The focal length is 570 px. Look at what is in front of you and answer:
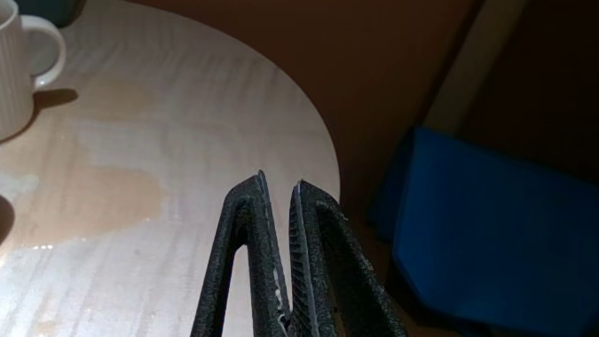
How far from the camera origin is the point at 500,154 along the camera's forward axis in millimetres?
812

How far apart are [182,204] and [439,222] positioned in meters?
0.418

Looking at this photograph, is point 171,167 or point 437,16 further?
point 437,16

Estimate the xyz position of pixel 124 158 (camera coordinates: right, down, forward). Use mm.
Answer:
(-141, -8, 452)

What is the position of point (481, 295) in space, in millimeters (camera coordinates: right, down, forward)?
(221, 157, 717)

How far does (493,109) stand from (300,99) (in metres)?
0.377

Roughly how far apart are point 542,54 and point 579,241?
0.801ft

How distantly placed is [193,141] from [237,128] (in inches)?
1.72

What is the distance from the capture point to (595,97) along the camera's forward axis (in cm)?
79.5

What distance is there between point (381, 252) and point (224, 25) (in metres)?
0.386

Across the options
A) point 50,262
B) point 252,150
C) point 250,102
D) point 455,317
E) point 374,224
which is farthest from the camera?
point 374,224

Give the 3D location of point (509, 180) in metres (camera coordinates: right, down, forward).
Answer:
(0.274, 0.018, 0.790)

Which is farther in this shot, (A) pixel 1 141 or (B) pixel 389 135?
(B) pixel 389 135

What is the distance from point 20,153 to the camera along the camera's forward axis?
44.1 centimetres

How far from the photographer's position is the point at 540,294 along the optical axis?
732 millimetres

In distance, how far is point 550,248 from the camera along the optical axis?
0.759 metres

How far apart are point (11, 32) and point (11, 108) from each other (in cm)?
6.1

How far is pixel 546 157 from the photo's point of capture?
859mm

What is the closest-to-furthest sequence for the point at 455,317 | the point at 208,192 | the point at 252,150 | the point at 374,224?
the point at 208,192 → the point at 252,150 → the point at 455,317 → the point at 374,224

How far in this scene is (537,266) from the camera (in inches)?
29.33

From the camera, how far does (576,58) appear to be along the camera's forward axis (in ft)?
2.522

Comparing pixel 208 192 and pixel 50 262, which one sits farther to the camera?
pixel 208 192

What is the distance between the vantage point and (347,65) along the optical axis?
2.659ft
